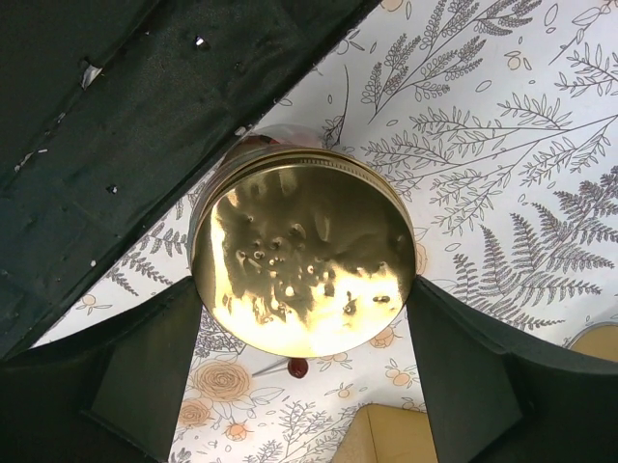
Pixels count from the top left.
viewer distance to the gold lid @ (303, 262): 13.4 cm.
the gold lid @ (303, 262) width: 7.9 cm.
